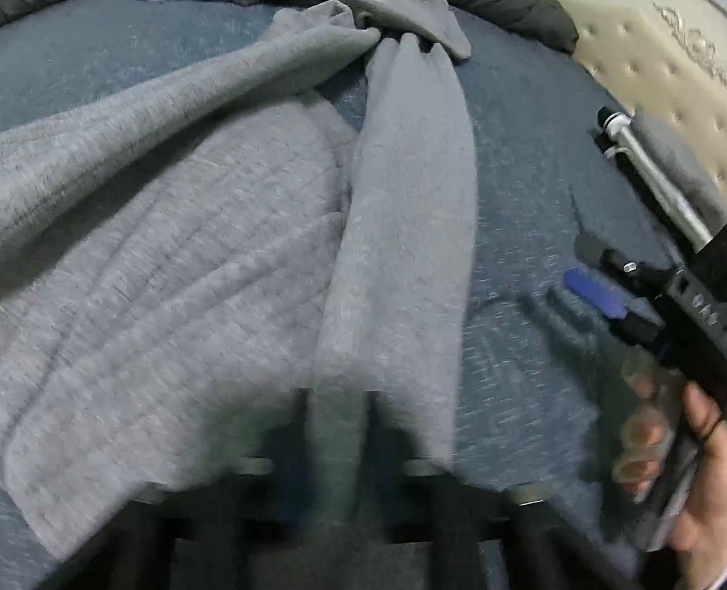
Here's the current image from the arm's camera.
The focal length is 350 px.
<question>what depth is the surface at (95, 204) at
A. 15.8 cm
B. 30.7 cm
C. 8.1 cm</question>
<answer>A</answer>
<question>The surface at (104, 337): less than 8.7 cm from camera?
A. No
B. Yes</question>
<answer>A</answer>
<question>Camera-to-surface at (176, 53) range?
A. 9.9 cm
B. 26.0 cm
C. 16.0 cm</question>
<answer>B</answer>
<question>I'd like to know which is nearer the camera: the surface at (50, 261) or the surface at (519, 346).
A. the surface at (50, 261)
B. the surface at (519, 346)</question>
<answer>A</answer>
